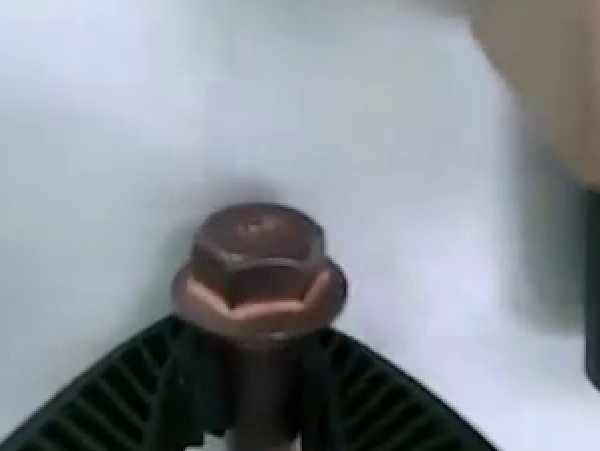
Measured from the camera, the closer of the spot at column 300, row 4 and the spot at column 531, row 418 is the spot at column 300, row 4.
The camera is separated from the spot at column 261, row 420 by 0.115 m.
The photo places the spot at column 487, row 108 at a depth of 0.109 m.
The Euclidean distance from the spot at column 531, row 193 to the spot at column 221, row 364 measures 0.045 m.
The vector from the spot at column 487, row 108 to the spot at column 531, row 418 has a length of 0.046 m.
The depth of the spot at column 531, row 193 is 0.114 m.
The scene depth at the spot at column 221, row 364 is 0.114 m.
In camera coordinates, the spot at column 322, row 257 has a depth of 0.106 m.
